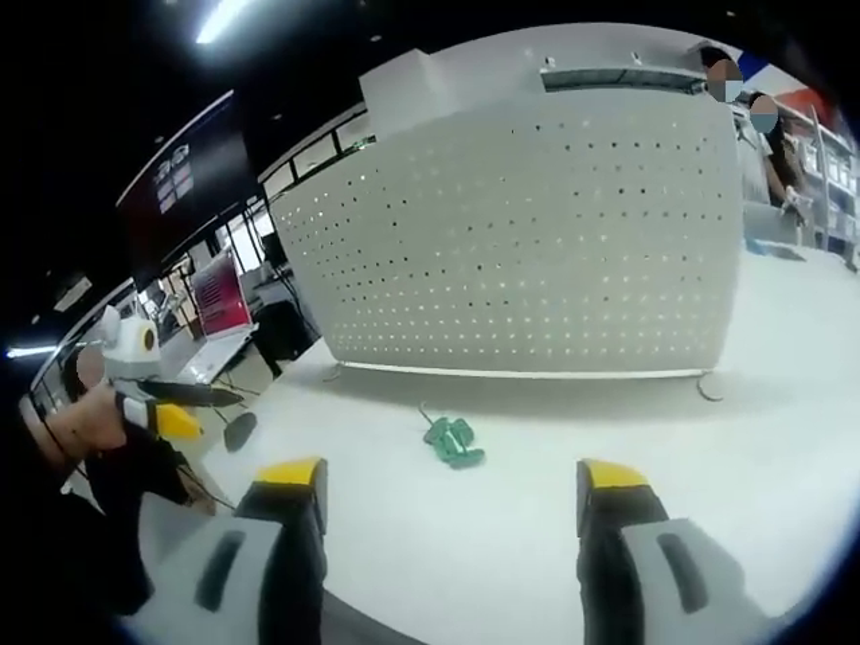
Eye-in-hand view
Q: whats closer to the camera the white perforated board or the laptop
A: white perforated board
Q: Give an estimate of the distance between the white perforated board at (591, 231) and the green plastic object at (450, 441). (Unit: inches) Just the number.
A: 12.0
